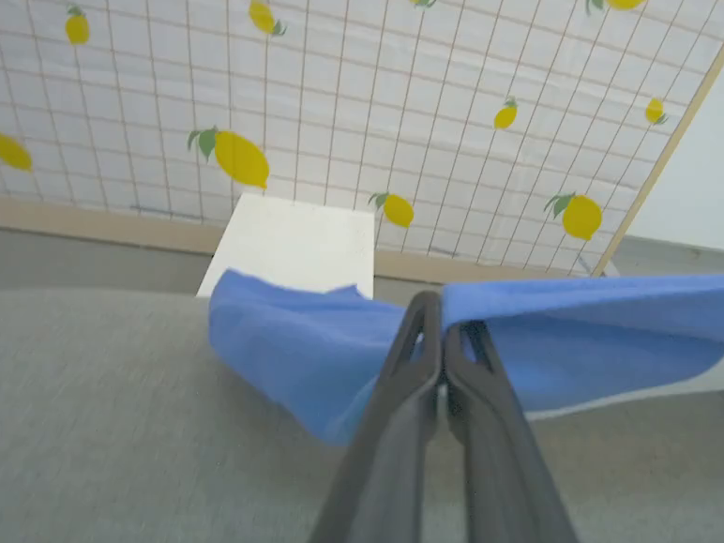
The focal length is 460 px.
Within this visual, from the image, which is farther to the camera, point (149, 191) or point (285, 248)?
point (149, 191)

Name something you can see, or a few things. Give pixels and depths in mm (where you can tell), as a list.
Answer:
- garment [670, 312]
- white box [293, 242]: 711 mm

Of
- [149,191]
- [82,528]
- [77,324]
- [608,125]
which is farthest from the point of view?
[149,191]

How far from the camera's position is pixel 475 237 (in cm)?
82.7

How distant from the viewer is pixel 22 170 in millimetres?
766

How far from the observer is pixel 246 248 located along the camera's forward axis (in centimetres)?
69.1

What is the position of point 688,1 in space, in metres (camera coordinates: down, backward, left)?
(-0.375, -0.567, -0.447)

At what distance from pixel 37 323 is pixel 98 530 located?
143 mm

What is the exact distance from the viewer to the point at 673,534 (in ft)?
0.671

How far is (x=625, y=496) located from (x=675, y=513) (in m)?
0.027

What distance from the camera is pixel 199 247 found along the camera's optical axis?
85.7cm

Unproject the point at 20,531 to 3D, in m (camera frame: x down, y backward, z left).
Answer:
(0.102, -0.191, 0.134)

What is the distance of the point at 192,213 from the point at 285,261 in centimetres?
23.5

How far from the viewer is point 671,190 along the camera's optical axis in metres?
0.959

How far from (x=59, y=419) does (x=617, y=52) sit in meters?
0.745

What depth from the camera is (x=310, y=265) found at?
2.212ft

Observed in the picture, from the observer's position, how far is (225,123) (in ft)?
2.317

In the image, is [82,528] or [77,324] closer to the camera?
[82,528]
